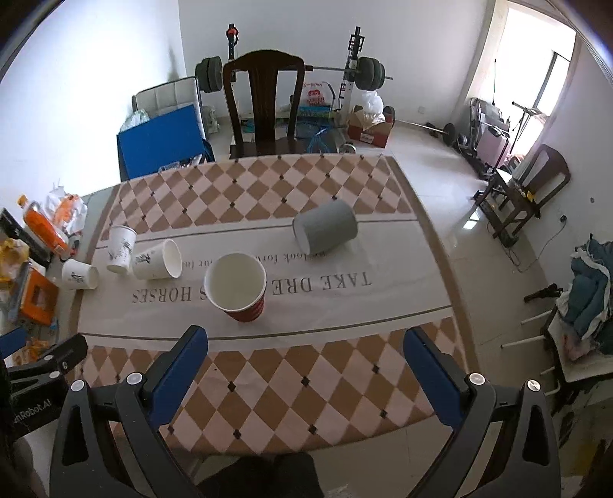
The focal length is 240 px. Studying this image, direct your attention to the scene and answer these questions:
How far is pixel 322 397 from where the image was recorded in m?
0.336

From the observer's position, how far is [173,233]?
0.476 m

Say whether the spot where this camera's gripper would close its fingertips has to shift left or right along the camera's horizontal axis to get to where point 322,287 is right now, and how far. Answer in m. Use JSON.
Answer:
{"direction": "right", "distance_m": 0.032}

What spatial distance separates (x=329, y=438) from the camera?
0.299m

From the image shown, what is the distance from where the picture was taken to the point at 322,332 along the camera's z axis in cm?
39.4

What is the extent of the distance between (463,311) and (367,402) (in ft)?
0.938

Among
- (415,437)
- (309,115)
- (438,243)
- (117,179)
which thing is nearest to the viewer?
(438,243)

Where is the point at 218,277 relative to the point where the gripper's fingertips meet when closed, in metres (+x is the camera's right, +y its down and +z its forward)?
(-0.125, -0.012, 0.198)

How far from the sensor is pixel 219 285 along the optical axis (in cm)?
32.6

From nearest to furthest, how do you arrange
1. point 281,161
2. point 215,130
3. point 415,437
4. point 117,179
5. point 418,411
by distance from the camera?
point 418,411 → point 281,161 → point 415,437 → point 117,179 → point 215,130

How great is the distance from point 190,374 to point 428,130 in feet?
10.482

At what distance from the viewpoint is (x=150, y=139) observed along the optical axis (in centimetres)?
89.5

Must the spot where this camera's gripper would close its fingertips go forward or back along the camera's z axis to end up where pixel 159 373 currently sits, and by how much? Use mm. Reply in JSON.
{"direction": "back", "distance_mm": 57}

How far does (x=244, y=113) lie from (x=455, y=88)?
7.940 feet

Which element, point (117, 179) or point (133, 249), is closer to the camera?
point (133, 249)

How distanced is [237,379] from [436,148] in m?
2.796

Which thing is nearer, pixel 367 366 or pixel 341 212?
pixel 367 366

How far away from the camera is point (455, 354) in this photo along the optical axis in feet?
1.234

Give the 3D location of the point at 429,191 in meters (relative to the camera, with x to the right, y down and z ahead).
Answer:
(1.034, -0.570, 1.702)

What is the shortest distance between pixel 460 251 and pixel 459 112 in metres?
2.002

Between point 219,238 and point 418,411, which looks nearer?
point 418,411

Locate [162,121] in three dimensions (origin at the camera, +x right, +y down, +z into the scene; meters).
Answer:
(-0.721, -0.706, 0.887)

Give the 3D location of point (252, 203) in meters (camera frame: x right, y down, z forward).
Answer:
(-0.120, -0.132, 0.531)

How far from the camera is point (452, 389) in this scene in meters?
0.065

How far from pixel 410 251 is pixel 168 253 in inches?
19.77

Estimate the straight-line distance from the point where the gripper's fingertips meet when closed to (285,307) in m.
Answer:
0.289

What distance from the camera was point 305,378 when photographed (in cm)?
35.2
